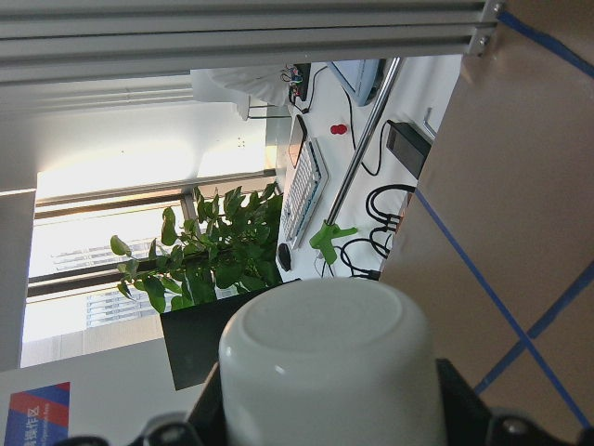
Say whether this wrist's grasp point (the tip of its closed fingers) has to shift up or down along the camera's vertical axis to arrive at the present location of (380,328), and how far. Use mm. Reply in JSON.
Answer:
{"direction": "up", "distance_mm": 31}

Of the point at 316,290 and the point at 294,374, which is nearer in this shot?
the point at 294,374

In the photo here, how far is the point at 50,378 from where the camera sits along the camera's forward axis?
7.643 feet

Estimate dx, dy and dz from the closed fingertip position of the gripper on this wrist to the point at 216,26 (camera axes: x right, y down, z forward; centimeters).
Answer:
(-7.5, -20.8, 17.0)

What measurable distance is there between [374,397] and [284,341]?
0.080ft

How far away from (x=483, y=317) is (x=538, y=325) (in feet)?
0.271

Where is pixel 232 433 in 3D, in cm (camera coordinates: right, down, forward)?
(-1.8, 5.5, 11.4)

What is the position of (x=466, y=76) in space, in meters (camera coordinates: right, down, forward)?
(0.183, -0.160, 0.471)

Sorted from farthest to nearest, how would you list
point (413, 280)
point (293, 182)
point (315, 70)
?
point (293, 182), point (315, 70), point (413, 280)

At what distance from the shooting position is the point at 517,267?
0.450 metres

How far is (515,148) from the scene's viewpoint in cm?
42.8

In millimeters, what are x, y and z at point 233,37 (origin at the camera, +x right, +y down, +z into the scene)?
(-52, -146, 340)

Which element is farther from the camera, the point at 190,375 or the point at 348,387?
the point at 190,375

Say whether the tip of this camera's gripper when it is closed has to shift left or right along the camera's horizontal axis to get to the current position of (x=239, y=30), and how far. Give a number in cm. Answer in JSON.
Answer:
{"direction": "left", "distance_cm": 5.8}

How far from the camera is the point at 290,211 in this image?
136.0 centimetres

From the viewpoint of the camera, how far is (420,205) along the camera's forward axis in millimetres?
599

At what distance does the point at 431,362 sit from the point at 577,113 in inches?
13.40

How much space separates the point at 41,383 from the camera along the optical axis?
230.3 cm

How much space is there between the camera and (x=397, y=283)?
27.29 inches

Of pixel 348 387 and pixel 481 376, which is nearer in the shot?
pixel 348 387

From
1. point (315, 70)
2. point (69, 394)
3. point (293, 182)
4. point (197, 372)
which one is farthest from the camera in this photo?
point (69, 394)

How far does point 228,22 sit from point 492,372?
473 millimetres

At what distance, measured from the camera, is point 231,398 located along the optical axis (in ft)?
0.356

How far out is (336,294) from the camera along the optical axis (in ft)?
0.413

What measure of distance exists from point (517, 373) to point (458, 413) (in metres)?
0.417

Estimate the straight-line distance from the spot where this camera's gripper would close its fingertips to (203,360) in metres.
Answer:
1.017

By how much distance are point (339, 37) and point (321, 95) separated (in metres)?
0.685
